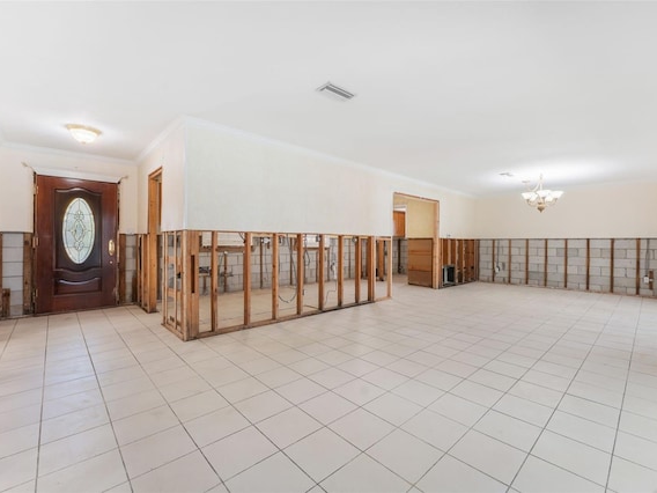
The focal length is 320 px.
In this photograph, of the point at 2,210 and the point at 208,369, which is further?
the point at 2,210

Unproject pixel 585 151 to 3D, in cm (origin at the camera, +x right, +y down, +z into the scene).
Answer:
(431, -160, 521)

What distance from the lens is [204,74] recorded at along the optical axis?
3124 millimetres

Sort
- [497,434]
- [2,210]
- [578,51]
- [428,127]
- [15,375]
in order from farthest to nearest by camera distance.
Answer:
[2,210] → [428,127] → [15,375] → [578,51] → [497,434]

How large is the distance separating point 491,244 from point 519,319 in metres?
5.75

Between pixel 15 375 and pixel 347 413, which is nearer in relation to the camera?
pixel 347 413

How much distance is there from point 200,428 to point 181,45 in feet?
9.51

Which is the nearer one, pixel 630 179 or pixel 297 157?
pixel 297 157

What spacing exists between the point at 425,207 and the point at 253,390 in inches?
316

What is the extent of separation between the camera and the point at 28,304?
18.3 feet

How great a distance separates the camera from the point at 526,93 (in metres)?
3.27

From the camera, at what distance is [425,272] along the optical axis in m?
9.48

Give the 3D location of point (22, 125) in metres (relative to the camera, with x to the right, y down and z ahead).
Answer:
(-4.07, -1.62, 4.56)

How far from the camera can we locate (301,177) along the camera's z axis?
5.45 metres

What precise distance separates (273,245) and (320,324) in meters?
1.44

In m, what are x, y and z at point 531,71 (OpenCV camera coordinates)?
(1.85, -1.59, 2.86)

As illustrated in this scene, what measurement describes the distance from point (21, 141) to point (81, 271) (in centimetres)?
221

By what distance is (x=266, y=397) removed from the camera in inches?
107

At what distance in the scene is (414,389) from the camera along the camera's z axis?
282 cm

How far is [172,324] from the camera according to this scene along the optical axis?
4760 mm

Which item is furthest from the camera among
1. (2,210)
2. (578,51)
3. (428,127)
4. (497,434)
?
(2,210)

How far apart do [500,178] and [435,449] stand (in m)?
7.23

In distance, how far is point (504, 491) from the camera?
5.42ft
